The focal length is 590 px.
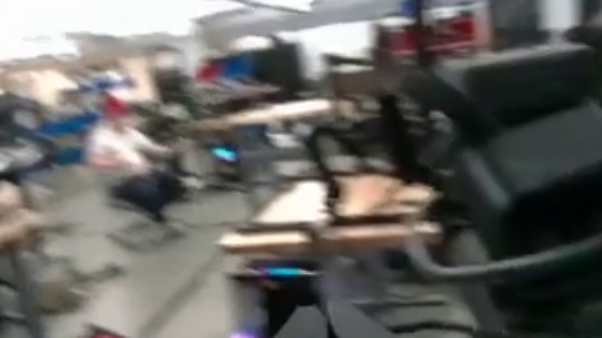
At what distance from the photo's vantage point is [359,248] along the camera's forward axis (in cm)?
206.2

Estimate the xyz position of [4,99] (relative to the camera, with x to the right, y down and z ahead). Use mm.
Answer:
(-2102, -494, 4132)

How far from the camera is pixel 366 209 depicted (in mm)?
2251

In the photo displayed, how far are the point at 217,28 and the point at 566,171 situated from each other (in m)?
5.674

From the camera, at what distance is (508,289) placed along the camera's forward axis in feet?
0.603

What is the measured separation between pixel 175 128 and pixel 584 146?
17.976ft

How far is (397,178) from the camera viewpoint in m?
2.659

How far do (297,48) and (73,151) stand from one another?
224.4 centimetres

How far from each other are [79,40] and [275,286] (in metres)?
3.999

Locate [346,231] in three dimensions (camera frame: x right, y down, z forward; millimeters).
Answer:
(161, 228, 2119)

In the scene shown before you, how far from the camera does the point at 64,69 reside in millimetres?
5339

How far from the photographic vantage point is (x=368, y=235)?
6.704ft

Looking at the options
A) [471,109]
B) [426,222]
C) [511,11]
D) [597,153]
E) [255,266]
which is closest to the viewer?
[597,153]

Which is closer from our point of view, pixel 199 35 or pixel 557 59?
pixel 557 59

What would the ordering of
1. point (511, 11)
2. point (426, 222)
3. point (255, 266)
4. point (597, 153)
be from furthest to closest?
point (511, 11) → point (255, 266) → point (426, 222) → point (597, 153)

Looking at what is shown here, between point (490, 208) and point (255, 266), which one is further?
point (255, 266)

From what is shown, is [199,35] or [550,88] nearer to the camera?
[550,88]

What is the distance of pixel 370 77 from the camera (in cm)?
359.5

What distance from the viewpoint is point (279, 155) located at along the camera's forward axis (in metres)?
4.628

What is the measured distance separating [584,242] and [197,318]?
3.347 metres

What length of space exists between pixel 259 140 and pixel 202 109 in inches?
38.27

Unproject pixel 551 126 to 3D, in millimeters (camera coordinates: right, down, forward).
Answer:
(77, -13, 186)

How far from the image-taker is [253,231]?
228.1 centimetres
